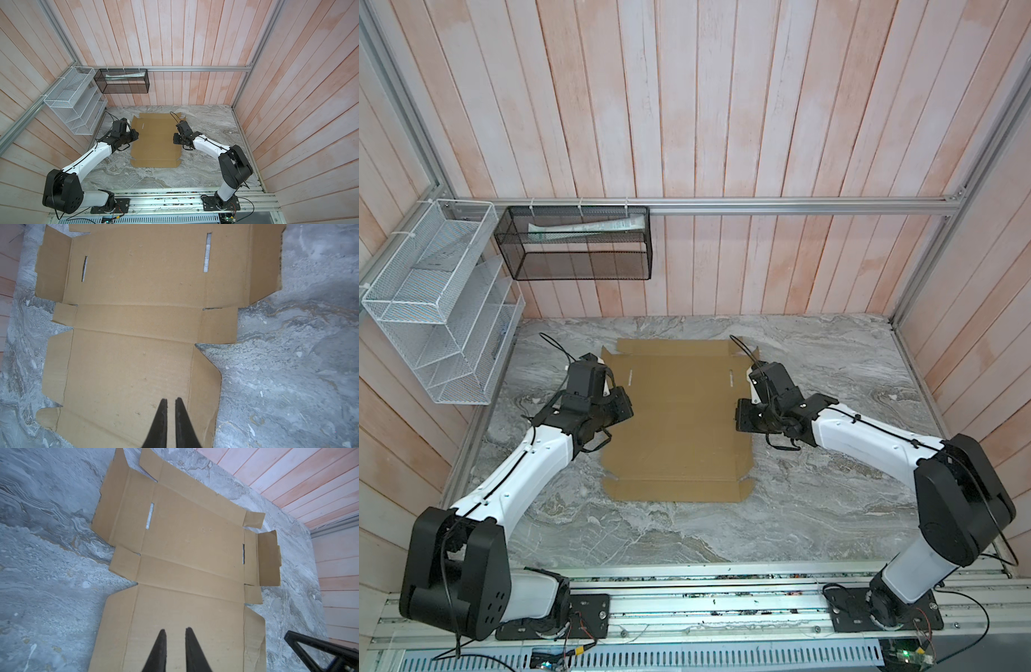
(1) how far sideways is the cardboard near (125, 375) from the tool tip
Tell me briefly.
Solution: About 7.6 cm left, I think.
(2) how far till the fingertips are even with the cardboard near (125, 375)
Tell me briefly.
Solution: 10.5 cm along the approach axis.
